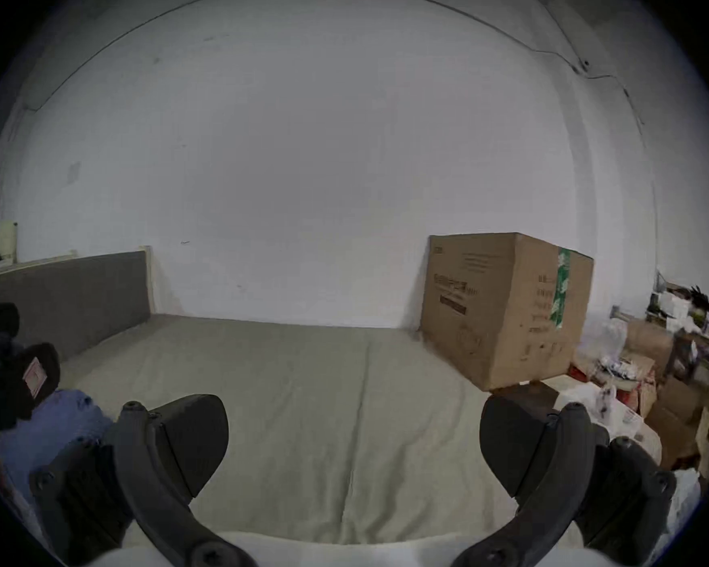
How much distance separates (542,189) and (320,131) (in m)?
1.491

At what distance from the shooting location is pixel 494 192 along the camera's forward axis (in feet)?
3.683

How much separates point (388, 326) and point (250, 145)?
1168mm

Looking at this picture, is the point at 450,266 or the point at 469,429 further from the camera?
the point at 450,266

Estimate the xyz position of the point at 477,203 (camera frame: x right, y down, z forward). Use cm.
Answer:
(69.4, -45.3, 112.5)

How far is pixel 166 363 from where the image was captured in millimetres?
549

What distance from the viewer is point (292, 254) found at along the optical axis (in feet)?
3.453

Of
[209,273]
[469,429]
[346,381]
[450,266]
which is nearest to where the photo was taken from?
[469,429]

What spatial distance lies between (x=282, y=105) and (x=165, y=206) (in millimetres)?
810

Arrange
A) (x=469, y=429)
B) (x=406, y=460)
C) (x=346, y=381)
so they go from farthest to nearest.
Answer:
1. (x=346, y=381)
2. (x=469, y=429)
3. (x=406, y=460)

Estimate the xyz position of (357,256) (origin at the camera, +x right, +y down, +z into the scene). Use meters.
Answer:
(0.016, -0.128, 1.097)

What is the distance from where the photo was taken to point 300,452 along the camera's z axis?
1.174 ft

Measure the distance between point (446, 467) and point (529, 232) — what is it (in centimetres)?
148.5

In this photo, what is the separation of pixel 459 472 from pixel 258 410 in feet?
1.505

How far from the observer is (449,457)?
0.353 m

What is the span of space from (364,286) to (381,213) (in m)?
0.365

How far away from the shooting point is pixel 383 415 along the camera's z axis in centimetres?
49.3

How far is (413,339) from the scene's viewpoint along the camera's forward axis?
1.010 m

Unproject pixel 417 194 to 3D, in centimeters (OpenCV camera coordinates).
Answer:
(32.0, -45.2, 107.8)

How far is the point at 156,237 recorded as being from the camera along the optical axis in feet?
3.033

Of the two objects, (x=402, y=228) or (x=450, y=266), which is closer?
(x=450, y=266)

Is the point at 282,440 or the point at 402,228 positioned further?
the point at 402,228

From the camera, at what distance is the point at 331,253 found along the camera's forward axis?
3.535ft
